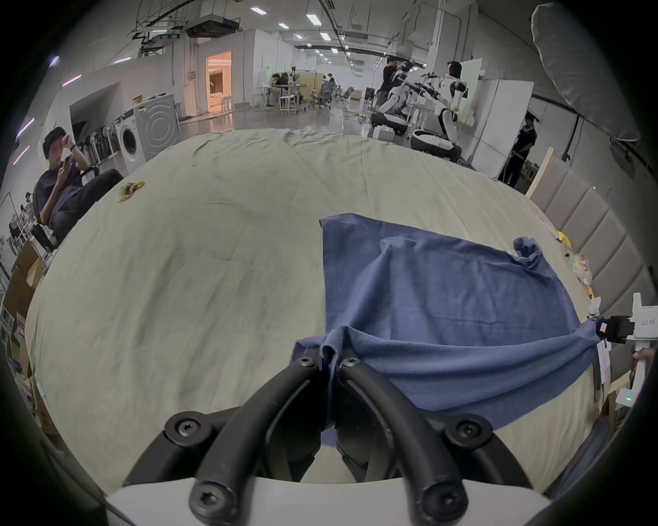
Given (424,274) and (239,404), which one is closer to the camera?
(239,404)

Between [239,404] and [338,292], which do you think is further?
[338,292]

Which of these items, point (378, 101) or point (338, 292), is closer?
point (338, 292)

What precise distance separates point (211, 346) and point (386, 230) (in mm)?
266

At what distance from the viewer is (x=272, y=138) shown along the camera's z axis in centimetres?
58.4

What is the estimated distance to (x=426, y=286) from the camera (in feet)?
0.734

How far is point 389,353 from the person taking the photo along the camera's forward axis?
0.139 metres

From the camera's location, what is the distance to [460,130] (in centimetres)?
268.6

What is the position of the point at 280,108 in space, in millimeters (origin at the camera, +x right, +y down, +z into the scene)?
(-1205, -3832, 3689)

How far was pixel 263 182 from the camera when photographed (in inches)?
14.15

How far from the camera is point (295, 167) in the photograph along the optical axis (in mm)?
417

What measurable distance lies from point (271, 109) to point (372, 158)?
214.22 inches

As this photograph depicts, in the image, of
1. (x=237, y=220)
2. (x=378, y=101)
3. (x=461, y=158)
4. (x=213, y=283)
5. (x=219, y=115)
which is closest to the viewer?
(x=213, y=283)

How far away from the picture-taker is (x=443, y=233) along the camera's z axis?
317 mm

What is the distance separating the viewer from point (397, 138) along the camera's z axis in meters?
2.742

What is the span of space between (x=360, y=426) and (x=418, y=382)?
0.314 ft

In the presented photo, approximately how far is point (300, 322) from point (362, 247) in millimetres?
120

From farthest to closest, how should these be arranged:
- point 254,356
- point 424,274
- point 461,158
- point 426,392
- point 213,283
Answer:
point 461,158 > point 424,274 > point 213,283 > point 254,356 > point 426,392

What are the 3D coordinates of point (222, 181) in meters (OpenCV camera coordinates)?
(-0.231, -0.179, 0.357)

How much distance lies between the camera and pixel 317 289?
213mm

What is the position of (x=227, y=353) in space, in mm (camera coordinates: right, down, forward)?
(-95, 84, 155)

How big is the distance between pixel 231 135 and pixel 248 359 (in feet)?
2.768

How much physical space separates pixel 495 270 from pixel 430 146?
2550 mm
